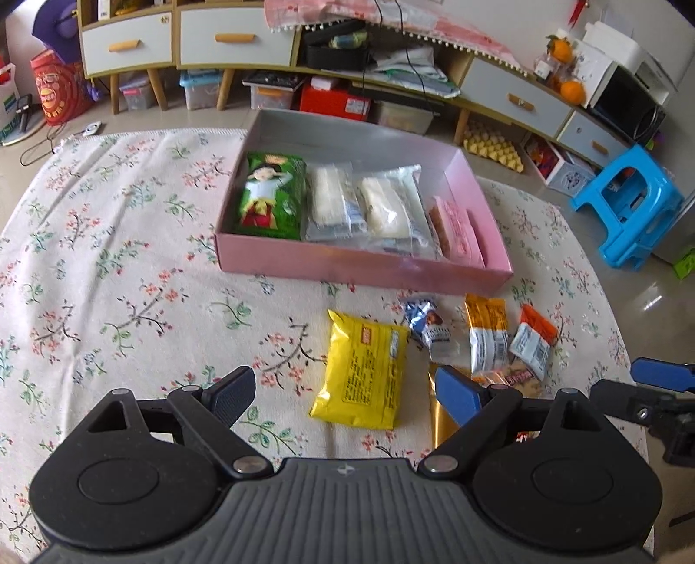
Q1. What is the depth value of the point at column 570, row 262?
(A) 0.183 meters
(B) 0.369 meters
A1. (B) 0.369 meters

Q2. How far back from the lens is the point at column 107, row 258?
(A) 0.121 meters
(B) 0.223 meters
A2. (B) 0.223 meters

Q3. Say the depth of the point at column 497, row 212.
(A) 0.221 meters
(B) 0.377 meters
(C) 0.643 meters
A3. (B) 0.377 meters

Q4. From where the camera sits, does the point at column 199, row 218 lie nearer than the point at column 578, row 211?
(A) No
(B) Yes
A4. (B) Yes

